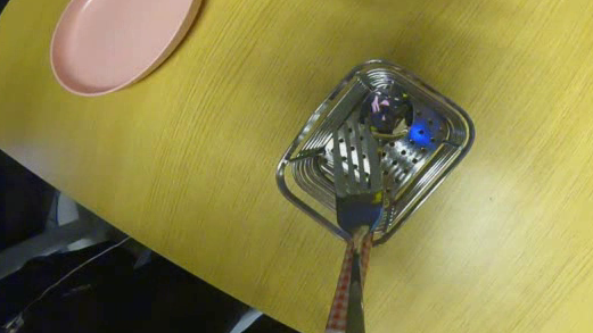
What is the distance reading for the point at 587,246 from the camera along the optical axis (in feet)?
0.758

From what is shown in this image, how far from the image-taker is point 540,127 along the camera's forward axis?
241mm

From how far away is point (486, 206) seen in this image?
25.9 centimetres

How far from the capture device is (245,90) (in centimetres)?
31.4

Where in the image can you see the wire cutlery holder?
[376,146]

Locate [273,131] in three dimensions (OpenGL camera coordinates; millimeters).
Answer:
(-19, 34, -309)

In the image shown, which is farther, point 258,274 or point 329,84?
point 258,274

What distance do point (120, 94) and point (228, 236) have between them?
0.683ft

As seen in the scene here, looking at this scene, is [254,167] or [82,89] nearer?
[254,167]

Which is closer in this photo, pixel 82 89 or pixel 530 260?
pixel 530 260

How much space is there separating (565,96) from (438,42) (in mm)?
107

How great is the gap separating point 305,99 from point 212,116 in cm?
8.4

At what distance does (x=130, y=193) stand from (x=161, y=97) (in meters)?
0.115

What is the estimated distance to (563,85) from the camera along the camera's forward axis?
0.232 meters

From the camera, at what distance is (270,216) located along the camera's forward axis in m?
0.316

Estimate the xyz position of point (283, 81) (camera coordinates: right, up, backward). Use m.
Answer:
(-0.012, 0.082, -0.303)

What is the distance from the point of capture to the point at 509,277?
0.255 m

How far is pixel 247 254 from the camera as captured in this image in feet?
1.074
